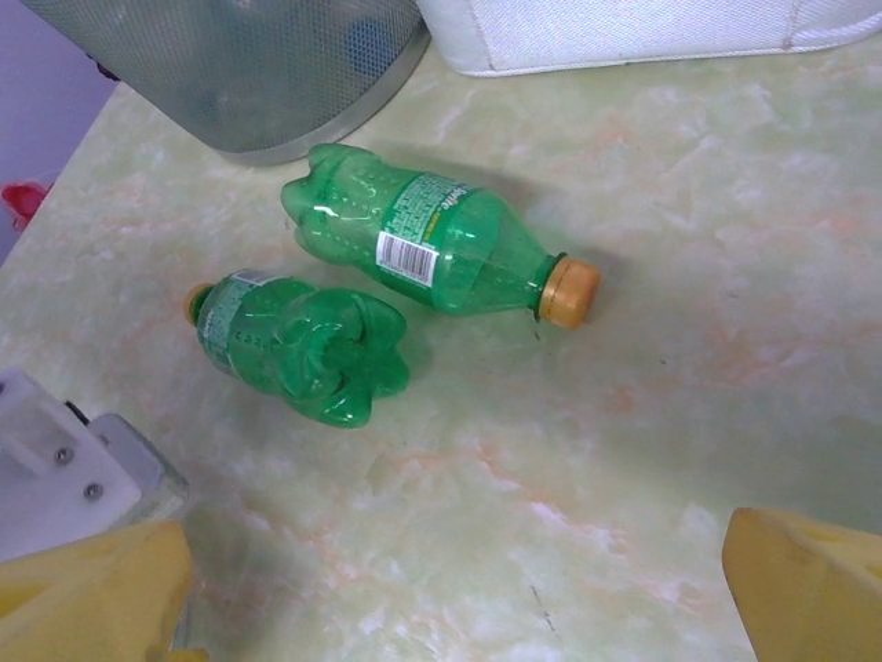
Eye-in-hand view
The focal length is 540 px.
### If a tool sweeps the orange cap @ (573, 282) rightward in the camera image, does the orange cap @ (573, 282) get closer to the orange-capped green plastic bottle @ (430, 235)?
no

### If you stuck a marker halfway between the orange-capped green plastic bottle @ (430, 235) and the orange cap @ (573, 282), which side of the marker would the orange-capped green plastic bottle @ (430, 235) be on, left or right?
left

